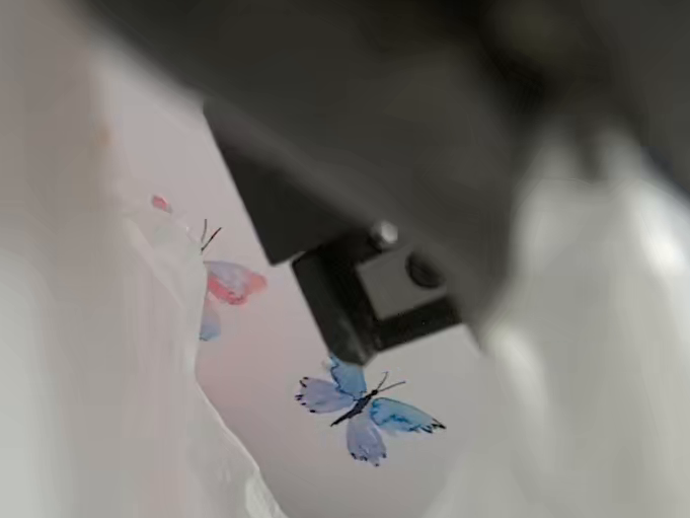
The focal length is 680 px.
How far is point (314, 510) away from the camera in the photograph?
2.516ft

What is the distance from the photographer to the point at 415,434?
0.742 meters

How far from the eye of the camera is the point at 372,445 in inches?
29.43

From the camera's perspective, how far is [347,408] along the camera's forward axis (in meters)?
0.741

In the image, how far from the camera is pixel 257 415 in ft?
2.457

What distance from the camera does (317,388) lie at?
2.419 feet
